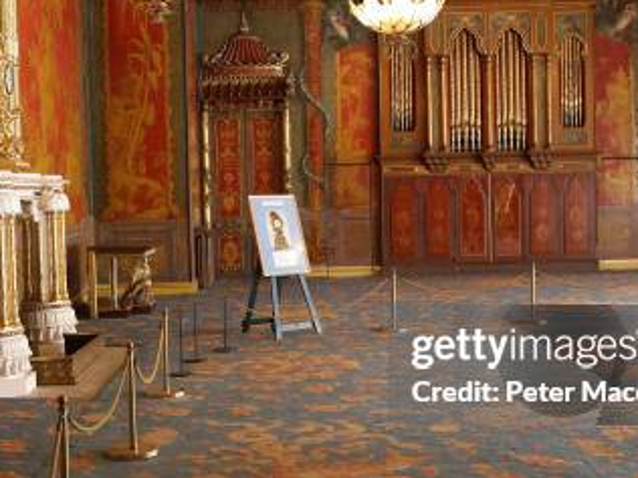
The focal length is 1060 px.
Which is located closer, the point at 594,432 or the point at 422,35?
the point at 594,432

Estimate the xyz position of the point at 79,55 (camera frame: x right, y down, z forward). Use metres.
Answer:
(-2.97, -2.28, 13.07)

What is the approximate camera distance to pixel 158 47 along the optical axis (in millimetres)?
13956

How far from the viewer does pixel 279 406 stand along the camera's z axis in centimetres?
663

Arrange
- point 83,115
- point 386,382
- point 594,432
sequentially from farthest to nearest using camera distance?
point 83,115
point 386,382
point 594,432

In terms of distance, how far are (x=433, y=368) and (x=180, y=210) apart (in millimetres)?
6895

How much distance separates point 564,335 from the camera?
9323mm

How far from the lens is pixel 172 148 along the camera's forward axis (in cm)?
1413

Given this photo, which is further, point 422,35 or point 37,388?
point 422,35

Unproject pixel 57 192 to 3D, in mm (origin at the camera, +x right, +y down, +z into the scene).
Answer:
(-2316, -411, 9324)

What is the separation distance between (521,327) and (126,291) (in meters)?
4.34

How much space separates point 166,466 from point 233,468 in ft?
1.10

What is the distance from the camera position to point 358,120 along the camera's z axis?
15.8m

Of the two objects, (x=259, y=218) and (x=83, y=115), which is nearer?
(x=259, y=218)

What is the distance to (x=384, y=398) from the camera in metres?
6.85

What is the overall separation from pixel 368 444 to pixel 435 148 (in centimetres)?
1046

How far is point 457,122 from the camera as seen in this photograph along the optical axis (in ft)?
52.0

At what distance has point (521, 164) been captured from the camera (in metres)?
15.9

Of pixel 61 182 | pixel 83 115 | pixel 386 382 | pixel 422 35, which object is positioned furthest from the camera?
pixel 422 35

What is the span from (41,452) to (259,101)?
10236 mm

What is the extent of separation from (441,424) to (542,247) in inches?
402

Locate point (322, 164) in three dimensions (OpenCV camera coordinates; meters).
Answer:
(0.04, -1.11, 15.74)

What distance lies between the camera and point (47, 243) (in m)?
9.23
